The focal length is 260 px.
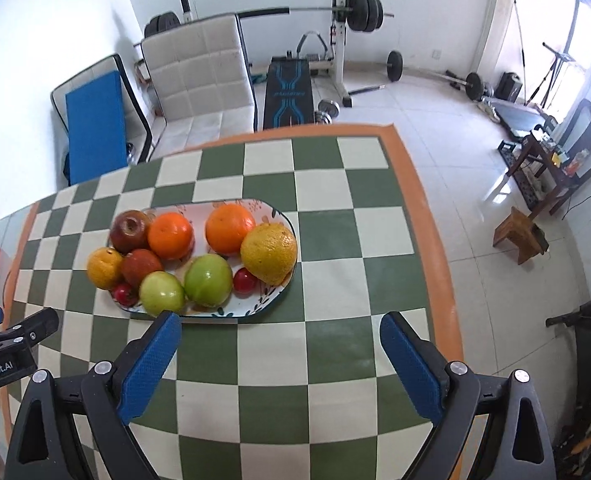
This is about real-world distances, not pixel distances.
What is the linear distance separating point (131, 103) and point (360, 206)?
105.9cm

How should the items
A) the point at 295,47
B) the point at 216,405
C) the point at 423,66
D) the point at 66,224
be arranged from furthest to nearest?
the point at 423,66, the point at 295,47, the point at 66,224, the point at 216,405

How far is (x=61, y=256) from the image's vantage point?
344mm

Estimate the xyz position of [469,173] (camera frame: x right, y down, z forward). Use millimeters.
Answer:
(1141, -426, 1353)

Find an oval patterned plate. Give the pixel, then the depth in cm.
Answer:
(251, 303), 29.2 cm

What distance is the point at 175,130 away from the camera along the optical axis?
0.937 m

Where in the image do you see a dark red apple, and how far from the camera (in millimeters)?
(128, 229), 288 millimeters

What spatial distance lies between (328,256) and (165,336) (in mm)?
259

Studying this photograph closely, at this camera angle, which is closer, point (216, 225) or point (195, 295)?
point (195, 295)

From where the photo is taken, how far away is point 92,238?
0.360m

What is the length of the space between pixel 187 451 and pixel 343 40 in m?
2.132

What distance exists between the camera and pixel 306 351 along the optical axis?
0.281m

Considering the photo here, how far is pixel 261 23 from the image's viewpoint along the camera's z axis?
1435 mm

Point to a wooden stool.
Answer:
(521, 231)

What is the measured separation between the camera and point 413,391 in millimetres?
78

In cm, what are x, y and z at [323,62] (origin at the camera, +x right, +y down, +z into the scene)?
(24.6, -142.0, 169.6)

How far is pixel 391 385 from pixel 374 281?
13.5 cm

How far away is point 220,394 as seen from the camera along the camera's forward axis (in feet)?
0.843

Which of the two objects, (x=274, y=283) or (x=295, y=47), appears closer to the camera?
(x=274, y=283)

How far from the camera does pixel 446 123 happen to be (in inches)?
62.27
